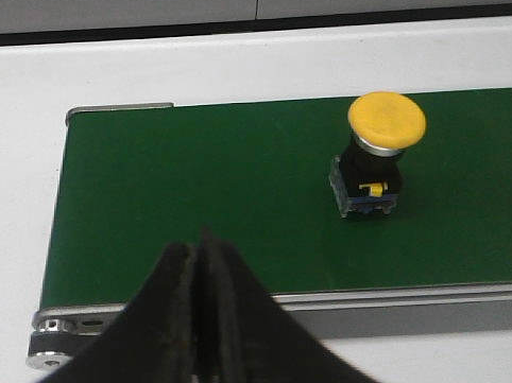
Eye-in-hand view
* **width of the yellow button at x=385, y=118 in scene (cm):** 4
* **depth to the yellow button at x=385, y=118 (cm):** 27
